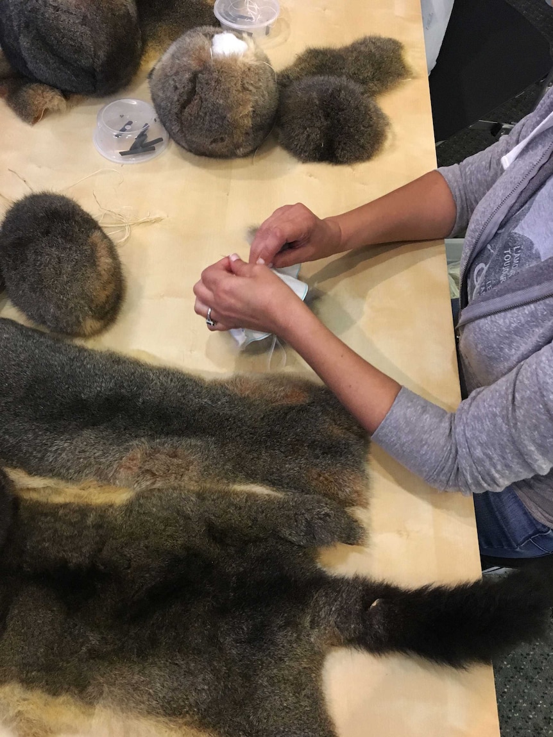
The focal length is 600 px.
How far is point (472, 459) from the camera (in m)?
0.579
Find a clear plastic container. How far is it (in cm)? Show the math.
Pixel: (128, 131)
Edges: (97, 123), (168, 142)
Apparent size = √((168 - 97)² + (142 - 123)²) = 73 px
True size ≈ 10.6 cm
Depth = focal length × true size / apparent size = 600 × 10.6 / 73 = 87.1 cm
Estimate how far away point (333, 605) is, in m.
0.585
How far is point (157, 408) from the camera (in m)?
0.666
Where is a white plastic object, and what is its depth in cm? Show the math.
Pixel: (295, 287)
Edges: (238, 346), (300, 265)
Apparent size = √((300 - 238)² + (346 - 265)²) = 102 px
True size ≈ 12.4 cm
Depth = focal length × true size / apparent size = 600 × 12.4 / 102 = 72.9 cm
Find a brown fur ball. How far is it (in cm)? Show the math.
Pixel: (215, 95)
Edges: (161, 58), (266, 135)
Apparent size = √((266 - 161)² + (135 - 58)²) = 130 px
True size ≈ 17.3 cm
Depth = focal length × true size / apparent size = 600 × 17.3 / 130 = 79.8 cm
